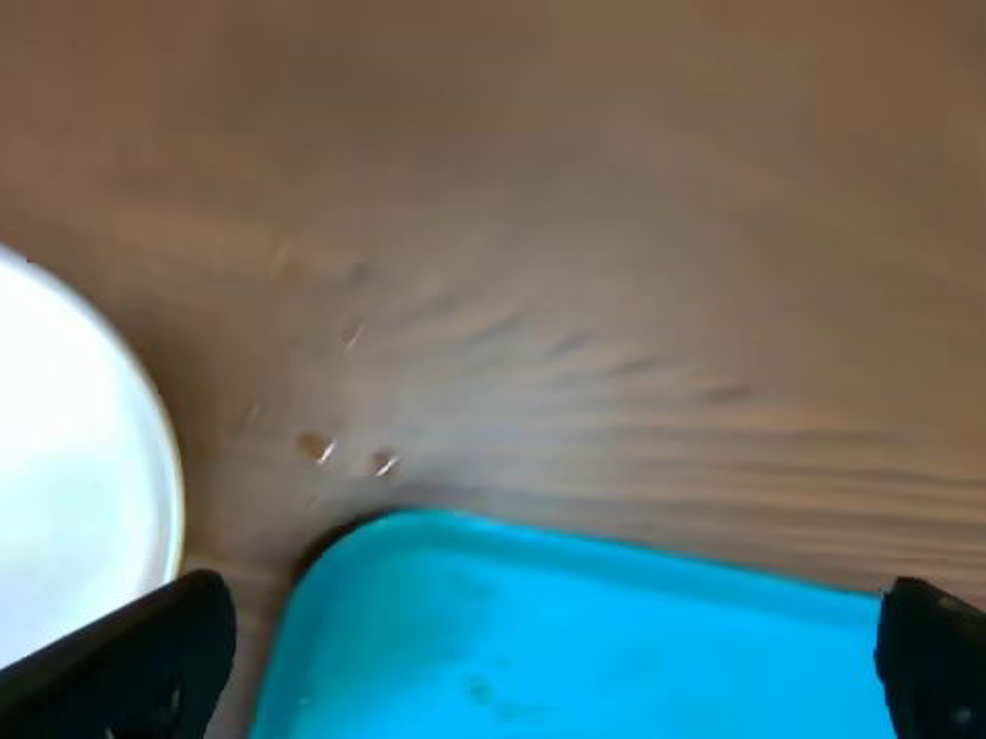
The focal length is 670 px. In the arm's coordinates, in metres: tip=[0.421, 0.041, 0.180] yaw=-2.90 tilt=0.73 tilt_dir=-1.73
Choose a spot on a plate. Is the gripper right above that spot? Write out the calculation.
Plate: pixel (40, 479)
Where the gripper would land: (400, 544)
Offset right in the picture ≈ -0.121 m
Offset up in the picture ≈ 0.020 m
Picture right, in the arm's axes = (cos(yaw), sin(yaw)) = (cos(-2.90), sin(-2.90)) = (-0.971, -0.239)
Picture up, in the arm's axes = (-sin(yaw), cos(yaw)) = (0.239, -0.971)
Move = offset right × picture right + offset up × picture up = -0.121 × (-0.971, -0.239) + 0.020 × (0.239, -0.971) = (0.122, 0.009) m
Goal = tip + move = (0.421, 0.041) + (0.122, 0.009) = (0.543, 0.050) m
Distance to move = √(0.122² + 0.009²) = 0.122 m
Lined up (within 0.02 m)? 0.122 ≥ 0.02, so no
